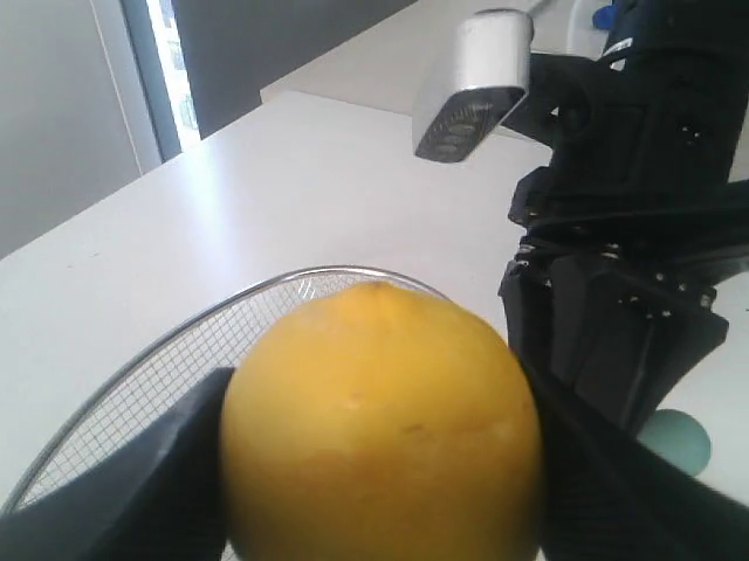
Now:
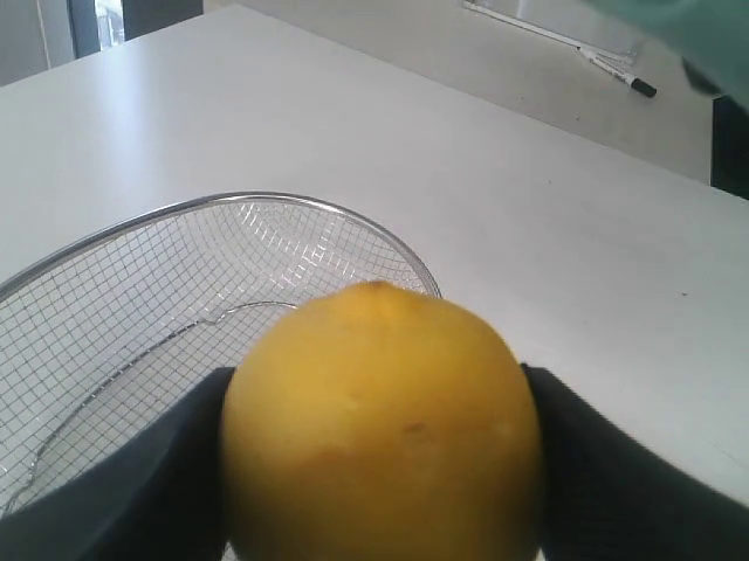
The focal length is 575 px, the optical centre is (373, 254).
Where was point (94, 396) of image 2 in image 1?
hidden
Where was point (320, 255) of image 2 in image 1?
hidden
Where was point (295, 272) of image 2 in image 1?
hidden
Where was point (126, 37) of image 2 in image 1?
[201, 137]
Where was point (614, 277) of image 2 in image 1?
hidden
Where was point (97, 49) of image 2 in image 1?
[180, 151]
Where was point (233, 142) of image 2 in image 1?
[296, 219]
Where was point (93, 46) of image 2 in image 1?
[175, 148]
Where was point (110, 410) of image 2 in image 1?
hidden
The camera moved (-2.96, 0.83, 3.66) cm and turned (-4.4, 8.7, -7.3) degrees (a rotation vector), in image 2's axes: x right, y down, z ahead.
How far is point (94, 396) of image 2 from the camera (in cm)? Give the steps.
In image 1: hidden, so can't triangulate
Estimated depth ≈ 31.7 cm
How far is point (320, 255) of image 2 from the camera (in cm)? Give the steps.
In image 1: hidden, so can't triangulate
Estimated depth ≈ 36.3 cm
